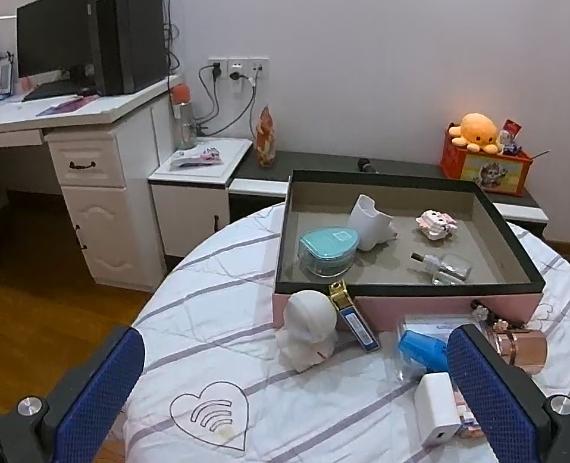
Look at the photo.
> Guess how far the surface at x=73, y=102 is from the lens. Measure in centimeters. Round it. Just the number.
111
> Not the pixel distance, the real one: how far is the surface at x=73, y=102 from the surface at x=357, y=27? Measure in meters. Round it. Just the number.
1.09
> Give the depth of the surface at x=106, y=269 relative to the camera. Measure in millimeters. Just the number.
1339
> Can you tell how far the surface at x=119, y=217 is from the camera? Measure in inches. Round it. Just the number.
47
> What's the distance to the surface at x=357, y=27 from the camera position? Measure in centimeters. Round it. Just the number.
120
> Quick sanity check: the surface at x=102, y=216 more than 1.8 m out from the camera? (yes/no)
no
